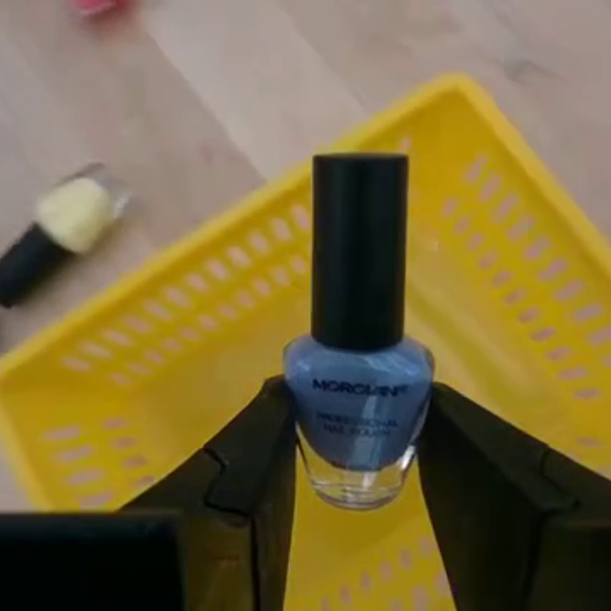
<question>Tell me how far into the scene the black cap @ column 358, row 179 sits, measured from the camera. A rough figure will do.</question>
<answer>9 cm.</answer>
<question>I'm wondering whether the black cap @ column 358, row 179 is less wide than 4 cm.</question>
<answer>Yes.</answer>
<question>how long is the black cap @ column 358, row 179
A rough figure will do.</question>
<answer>3 cm.</answer>
